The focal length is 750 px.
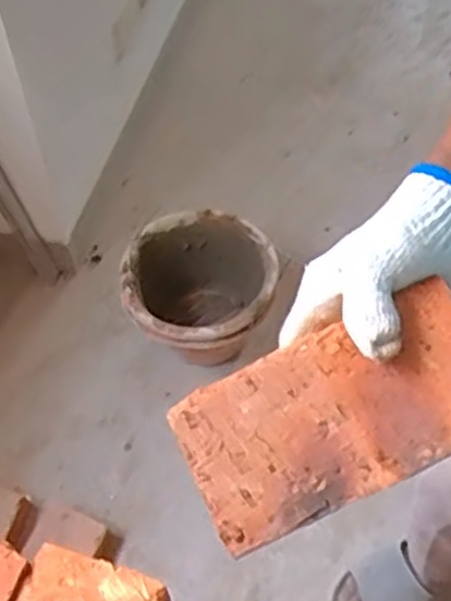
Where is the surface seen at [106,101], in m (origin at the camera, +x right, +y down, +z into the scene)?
(-0.232, -0.386, 1.449)

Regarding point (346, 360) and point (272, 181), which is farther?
point (272, 181)

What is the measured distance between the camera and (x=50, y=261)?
1.33 m

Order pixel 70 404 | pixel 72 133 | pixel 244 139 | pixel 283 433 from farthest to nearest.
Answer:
pixel 244 139 → pixel 72 133 → pixel 70 404 → pixel 283 433

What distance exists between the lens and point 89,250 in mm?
1395

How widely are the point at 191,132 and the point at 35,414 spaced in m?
0.74

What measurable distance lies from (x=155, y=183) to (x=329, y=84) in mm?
445

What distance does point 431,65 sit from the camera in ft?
5.43

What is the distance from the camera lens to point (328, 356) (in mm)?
460

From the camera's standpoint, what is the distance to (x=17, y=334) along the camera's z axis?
4.313ft

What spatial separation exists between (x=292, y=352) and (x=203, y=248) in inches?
32.80

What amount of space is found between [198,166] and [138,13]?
0.34m

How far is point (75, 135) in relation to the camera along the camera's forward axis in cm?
144.7

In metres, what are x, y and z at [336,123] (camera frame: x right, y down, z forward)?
(0.230, -0.370, 1.574)

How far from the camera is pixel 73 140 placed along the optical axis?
146.0cm

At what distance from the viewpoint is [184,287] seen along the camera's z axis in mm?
1286

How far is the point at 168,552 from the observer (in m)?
1.10

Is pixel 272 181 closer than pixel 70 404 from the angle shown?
No

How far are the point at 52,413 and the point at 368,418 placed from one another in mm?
853

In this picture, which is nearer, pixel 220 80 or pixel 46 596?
pixel 46 596

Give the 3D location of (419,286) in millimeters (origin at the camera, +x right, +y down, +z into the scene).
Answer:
(120, -8, 469)

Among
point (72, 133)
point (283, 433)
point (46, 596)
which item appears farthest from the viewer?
point (72, 133)

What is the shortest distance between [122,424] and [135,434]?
0.03 meters
